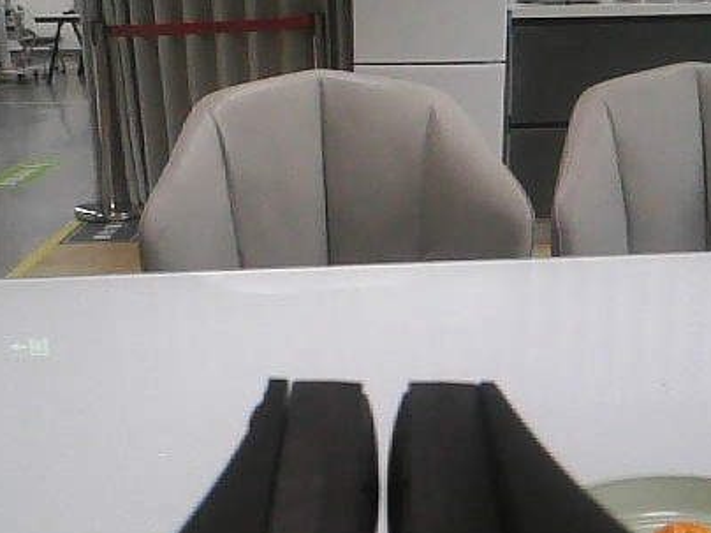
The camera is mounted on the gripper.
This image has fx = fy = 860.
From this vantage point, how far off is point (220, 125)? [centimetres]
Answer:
111.3
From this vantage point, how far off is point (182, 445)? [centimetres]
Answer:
55.3
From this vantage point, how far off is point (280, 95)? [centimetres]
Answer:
115.2
